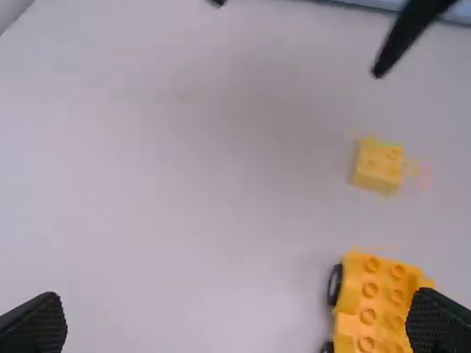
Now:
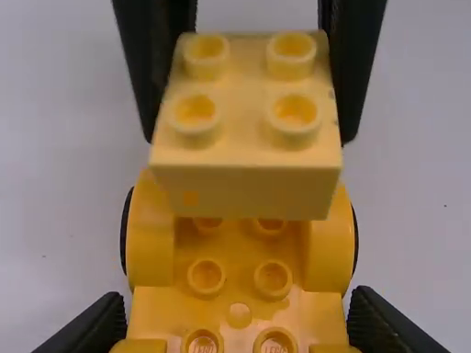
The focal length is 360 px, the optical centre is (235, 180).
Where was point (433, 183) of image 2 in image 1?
out of view
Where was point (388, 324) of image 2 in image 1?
on the gripper
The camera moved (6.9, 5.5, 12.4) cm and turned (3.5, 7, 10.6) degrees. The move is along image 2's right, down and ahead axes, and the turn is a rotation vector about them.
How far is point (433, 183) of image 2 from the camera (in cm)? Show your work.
Same point in image 1: out of view, so can't triangulate
Depth by eye ≈ 13.5 cm
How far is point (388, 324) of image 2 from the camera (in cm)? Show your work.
Same point in image 1: it moves with the camera, so can't triangulate
Depth by eye ≈ 7.2 cm
